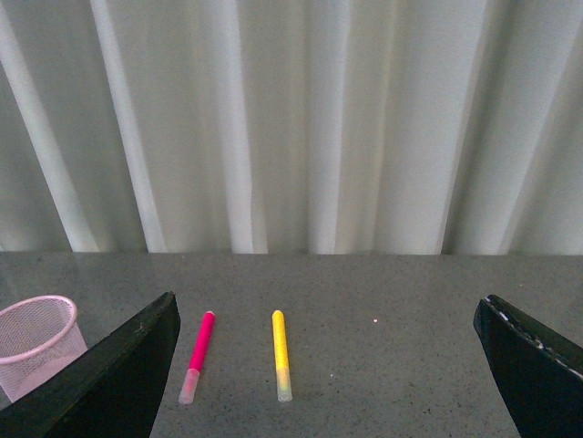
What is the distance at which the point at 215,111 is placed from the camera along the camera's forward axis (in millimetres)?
566

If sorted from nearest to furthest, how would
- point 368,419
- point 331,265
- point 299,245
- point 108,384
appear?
point 108,384, point 368,419, point 331,265, point 299,245

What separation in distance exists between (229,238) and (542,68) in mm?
559

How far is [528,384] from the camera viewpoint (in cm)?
8.0

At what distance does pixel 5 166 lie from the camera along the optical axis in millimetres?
620

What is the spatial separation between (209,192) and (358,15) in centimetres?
37.8

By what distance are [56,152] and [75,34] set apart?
0.174m

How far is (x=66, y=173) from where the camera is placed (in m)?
0.572

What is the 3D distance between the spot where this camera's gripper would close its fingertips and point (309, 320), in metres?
0.420

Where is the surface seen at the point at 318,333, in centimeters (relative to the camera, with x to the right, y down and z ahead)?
(3.5, 14.6, 48.3)

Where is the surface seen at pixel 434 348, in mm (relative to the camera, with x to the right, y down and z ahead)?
(181, 158, 457)

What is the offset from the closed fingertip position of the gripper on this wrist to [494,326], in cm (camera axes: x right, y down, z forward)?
(4.3, 0.3, -0.9)

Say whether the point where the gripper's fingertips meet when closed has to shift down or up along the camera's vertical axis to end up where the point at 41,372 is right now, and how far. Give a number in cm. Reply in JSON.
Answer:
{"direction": "down", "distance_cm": 12.0}

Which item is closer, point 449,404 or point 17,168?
point 449,404

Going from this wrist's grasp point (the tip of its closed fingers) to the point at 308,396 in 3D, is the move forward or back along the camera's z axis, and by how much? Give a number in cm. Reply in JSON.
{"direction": "forward", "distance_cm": 30.0}

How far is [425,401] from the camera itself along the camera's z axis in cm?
39.3

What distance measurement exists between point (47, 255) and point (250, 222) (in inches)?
15.09

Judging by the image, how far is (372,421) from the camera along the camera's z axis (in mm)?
374

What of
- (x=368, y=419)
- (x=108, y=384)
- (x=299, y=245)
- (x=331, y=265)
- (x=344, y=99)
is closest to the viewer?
(x=108, y=384)

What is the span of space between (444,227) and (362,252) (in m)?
0.154

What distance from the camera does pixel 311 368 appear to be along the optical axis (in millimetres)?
434

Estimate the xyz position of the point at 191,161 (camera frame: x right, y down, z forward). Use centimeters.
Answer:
(-17.1, -10.5, 62.0)

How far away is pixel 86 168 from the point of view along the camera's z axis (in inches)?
23.48

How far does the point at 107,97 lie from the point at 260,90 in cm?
24.2

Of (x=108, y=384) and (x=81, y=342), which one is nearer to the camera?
(x=108, y=384)

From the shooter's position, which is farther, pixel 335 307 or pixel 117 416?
pixel 335 307

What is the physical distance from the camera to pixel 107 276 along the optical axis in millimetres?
601
